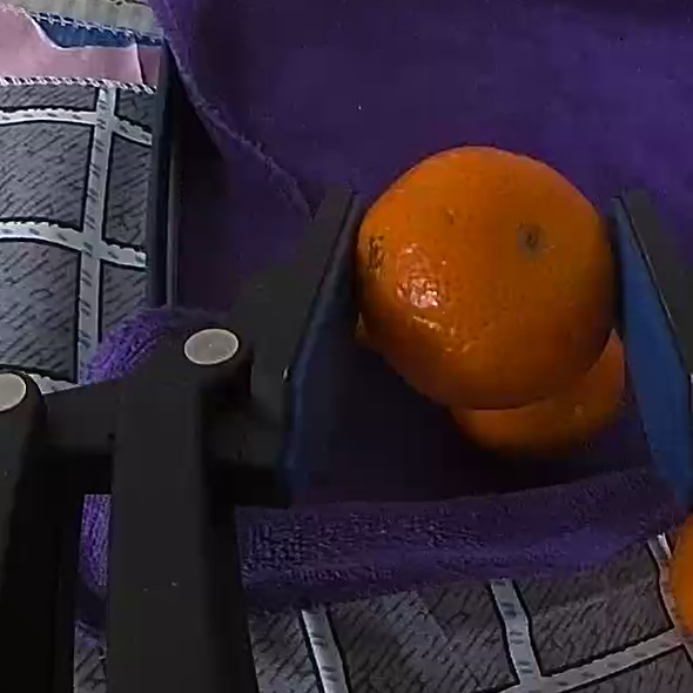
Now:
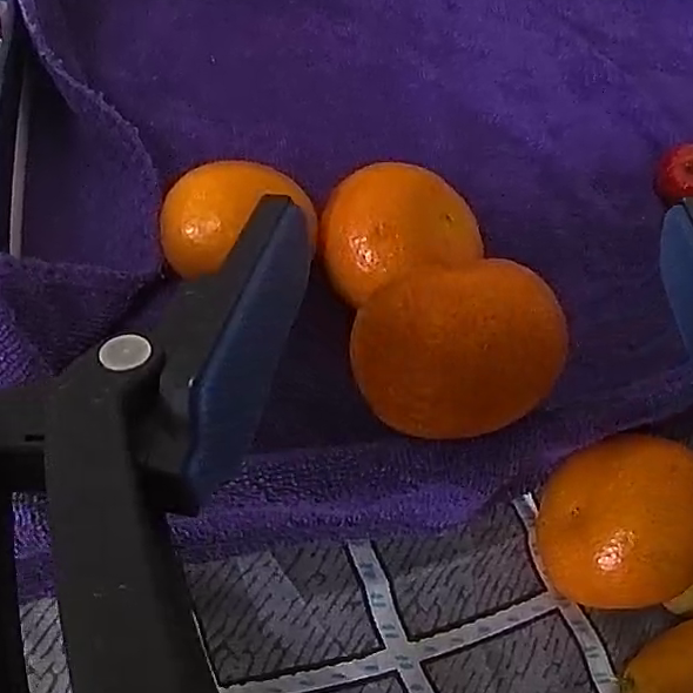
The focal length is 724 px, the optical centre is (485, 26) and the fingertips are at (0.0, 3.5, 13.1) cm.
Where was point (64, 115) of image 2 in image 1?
[215, 163]
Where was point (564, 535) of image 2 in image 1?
out of view
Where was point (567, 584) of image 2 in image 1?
out of view
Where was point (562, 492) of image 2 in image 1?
out of view
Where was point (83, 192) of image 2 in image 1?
[238, 239]
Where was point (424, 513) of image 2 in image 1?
[568, 555]
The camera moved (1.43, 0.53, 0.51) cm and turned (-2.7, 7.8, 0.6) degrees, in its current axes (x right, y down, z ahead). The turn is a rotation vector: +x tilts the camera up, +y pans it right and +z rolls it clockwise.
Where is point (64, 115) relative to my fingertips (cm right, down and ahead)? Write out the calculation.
Same point in image 1: (215, 163)
Lens distortion: too large to triangulate
Estimated depth: about 15.2 cm
Right of the camera: about -10.1 cm
Down from the camera: about 2.1 cm
From the fingertips = (right, down, depth) - fingertips = (-10.1, 2.1, 15.2) - (0.0, 3.5, 13.1) = (-10.1, -1.4, 2.1) cm
Would closing now pinch that exact spot? no
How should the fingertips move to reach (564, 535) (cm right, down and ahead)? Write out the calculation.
Same point in image 1: out of view, so can't triangulate
Estimated depth: about 12.3 cm
Right of the camera: about 1.6 cm
Down from the camera: about 10.6 cm
From the fingertips = (right, down, depth) - fingertips = (1.6, 10.6, 12.3) - (0.0, 3.5, 13.1) = (1.6, 7.1, -0.8) cm
Would closing now pinch that exact spot? no
